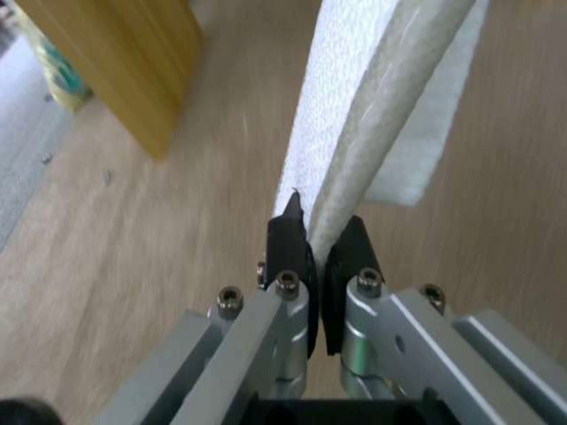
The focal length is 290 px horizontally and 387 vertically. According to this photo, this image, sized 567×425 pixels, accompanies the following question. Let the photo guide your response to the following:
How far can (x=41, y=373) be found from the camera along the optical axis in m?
0.494

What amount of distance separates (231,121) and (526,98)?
441mm

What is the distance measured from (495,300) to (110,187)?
2.360 feet

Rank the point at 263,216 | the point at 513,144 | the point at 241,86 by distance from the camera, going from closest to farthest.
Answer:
the point at 513,144
the point at 263,216
the point at 241,86

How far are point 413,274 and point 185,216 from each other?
366mm

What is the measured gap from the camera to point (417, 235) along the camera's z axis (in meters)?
0.311

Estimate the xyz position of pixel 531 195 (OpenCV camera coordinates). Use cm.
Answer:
(24.3, -1.2, 27.8)

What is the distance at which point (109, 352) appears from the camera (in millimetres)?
442

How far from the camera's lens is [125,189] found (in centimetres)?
61.9

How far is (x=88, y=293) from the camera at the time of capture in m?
0.528

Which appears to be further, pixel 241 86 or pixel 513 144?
pixel 241 86

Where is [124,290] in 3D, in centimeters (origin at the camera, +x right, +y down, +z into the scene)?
(-27.4, 10.0, 48.6)

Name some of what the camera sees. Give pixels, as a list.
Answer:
- strip (354, 112)

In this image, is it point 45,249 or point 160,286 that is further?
point 45,249

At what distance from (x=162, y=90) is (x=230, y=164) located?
276 mm

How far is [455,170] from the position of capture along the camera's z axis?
1.053ft

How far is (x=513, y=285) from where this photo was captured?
0.841 feet

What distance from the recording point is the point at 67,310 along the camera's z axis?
53.5 centimetres
